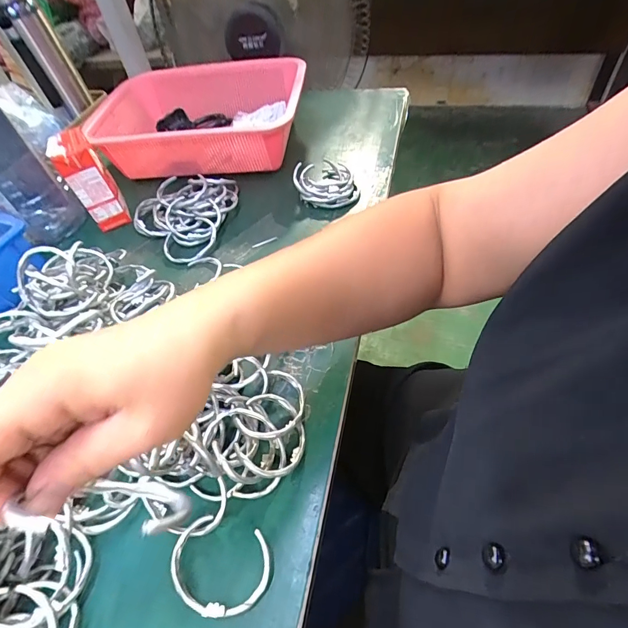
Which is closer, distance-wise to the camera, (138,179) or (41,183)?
(41,183)

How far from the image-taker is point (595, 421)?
162 mm

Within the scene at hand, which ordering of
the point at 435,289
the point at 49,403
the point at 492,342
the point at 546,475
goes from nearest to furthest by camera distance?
1. the point at 49,403
2. the point at 546,475
3. the point at 492,342
4. the point at 435,289

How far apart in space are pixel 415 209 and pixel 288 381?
178mm

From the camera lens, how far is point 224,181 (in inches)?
19.83

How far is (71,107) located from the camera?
0.62 metres

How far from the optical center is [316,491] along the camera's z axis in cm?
29.2

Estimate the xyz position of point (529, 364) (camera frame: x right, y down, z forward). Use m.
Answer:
(0.109, 0.026, 0.200)

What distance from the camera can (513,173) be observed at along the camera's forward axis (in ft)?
0.88

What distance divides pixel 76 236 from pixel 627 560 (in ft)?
2.00

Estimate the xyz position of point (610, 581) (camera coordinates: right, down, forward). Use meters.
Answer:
(0.104, 0.094, 0.138)

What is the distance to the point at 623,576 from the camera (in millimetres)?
136

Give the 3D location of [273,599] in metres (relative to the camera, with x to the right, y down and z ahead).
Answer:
(-0.026, 0.185, 0.254)

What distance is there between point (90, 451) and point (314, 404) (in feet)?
0.64

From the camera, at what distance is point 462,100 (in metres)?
1.73

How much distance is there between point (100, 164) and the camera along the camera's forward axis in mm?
496

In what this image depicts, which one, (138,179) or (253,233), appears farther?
(138,179)

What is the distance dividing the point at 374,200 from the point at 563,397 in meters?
0.37

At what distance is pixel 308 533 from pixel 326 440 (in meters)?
0.07

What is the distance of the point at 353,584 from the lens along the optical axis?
52.7cm

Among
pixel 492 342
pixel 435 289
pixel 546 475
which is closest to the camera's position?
pixel 546 475

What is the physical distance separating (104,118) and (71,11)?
1545 mm
